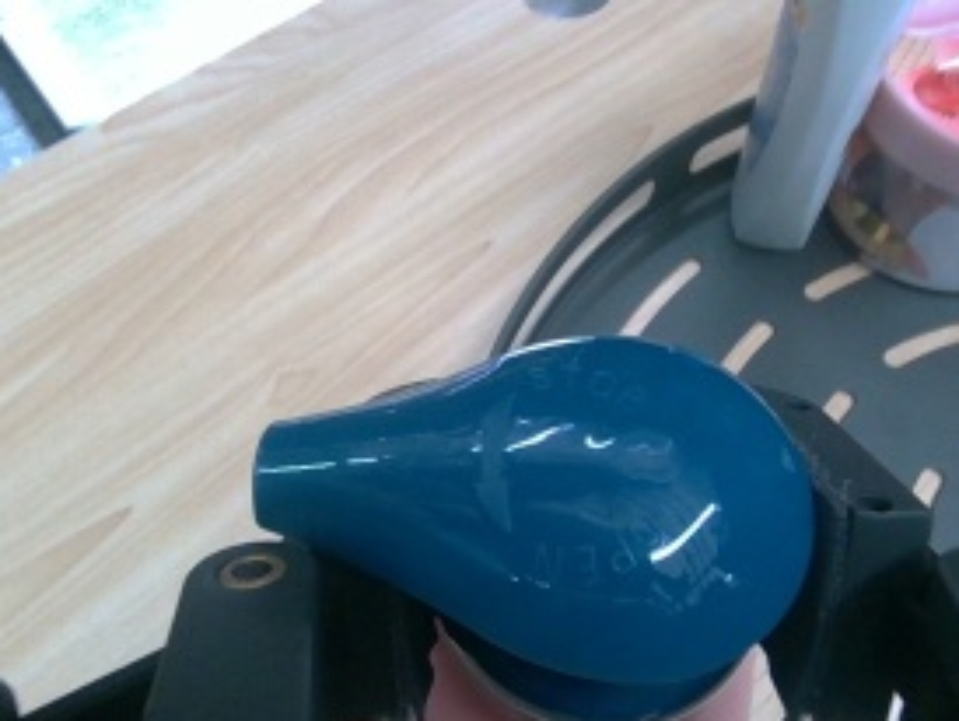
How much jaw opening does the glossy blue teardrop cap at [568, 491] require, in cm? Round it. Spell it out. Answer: five centimetres
